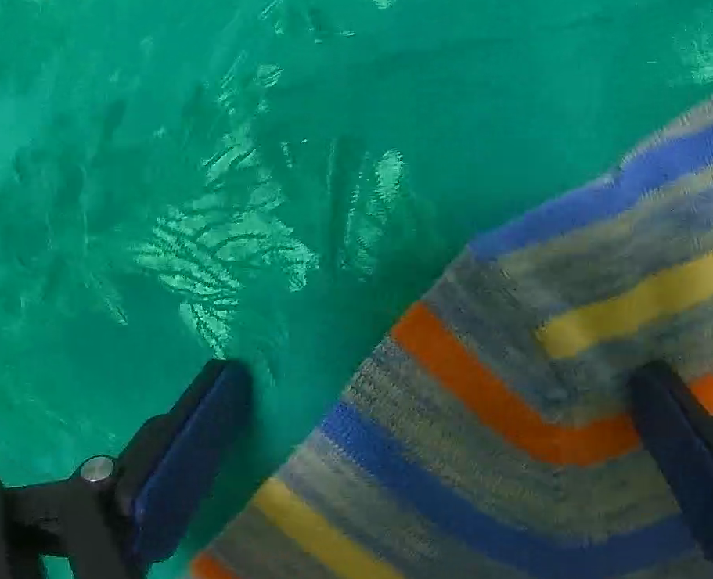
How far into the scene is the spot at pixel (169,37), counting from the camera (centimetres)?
14.3cm
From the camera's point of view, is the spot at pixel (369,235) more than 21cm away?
No
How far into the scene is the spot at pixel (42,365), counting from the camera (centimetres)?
13.1cm
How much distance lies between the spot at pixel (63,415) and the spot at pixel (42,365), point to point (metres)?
0.017m
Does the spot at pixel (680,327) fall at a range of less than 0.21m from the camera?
Yes
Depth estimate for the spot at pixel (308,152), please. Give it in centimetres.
11.7cm
